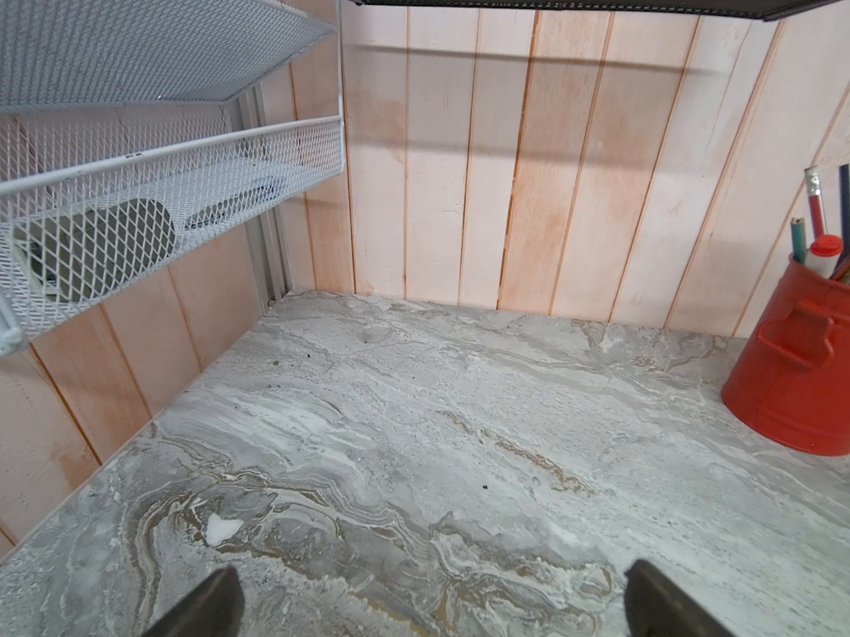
Lateral offset, tool tip to the red pencil cup?
Right by 10.4in
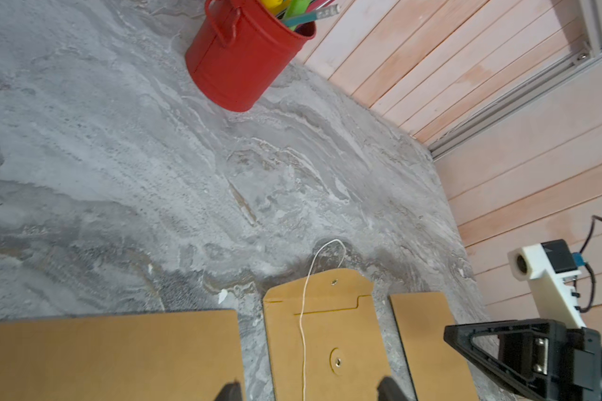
Lateral offset, tool tip to the red pencil bucket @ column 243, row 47?
Left by 2.5in
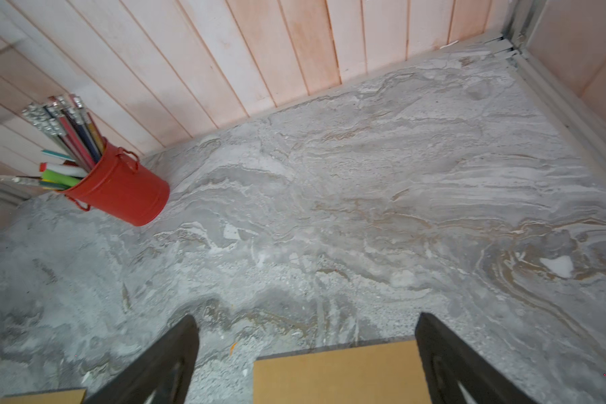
Lateral offset, tool tip to the red pencil bucket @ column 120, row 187?
Left by 11.5in
